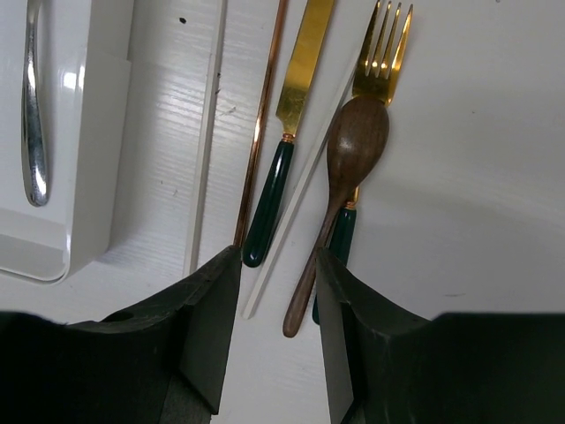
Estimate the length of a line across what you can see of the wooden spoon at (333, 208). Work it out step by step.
Real span: about 16.1 cm
Edge pixels: (291, 337), (371, 96)
Span in the image = sqrt((371 - 291)^2 + (337 - 96)^2) = 254 px
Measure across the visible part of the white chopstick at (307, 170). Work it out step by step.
Real span: about 18.0 cm
Edge pixels: (244, 317), (358, 54)
Span in the image = sqrt((358 - 244)^2 + (317 - 54)^2) = 287 px
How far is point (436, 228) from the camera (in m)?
0.213
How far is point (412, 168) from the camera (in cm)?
20.6
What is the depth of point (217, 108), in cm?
20.7
